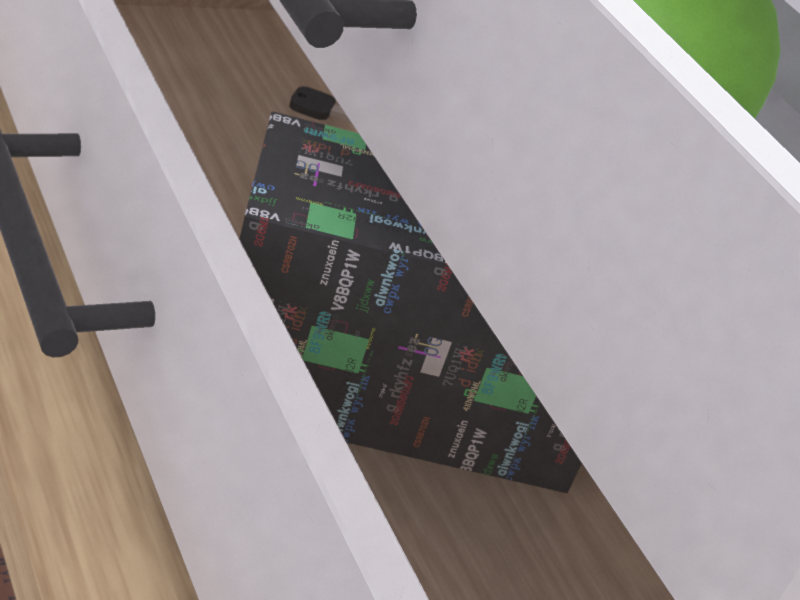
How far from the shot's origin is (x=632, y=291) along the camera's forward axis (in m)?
0.30

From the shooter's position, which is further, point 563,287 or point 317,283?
point 317,283

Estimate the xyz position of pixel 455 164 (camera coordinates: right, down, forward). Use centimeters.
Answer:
(1.5, -3.6, 36.8)

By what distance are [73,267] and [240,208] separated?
0.08 metres

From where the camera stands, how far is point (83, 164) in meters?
0.47

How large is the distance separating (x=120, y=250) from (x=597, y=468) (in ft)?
0.62

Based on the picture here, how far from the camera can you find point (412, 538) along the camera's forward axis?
0.43 meters

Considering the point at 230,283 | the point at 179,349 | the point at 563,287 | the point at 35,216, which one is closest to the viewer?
the point at 563,287

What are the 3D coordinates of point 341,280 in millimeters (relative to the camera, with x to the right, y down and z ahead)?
(-18, -6, 421)

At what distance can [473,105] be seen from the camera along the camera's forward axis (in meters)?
0.36

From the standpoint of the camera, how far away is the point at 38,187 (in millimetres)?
549

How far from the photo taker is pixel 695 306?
0.29 metres

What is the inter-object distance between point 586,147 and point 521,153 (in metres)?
0.03

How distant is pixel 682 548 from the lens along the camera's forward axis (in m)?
0.29

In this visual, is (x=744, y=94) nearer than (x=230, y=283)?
No

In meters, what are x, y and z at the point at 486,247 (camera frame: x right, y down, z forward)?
(0.022, -0.013, 0.357)

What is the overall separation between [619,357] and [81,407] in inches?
8.51

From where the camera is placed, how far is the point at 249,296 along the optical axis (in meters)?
0.36

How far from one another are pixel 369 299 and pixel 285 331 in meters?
0.07

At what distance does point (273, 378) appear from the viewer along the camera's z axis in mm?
341

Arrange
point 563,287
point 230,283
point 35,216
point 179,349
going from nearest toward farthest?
point 563,287
point 230,283
point 179,349
point 35,216

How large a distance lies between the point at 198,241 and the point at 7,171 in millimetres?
102

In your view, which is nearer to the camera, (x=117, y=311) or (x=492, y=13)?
(x=492, y=13)
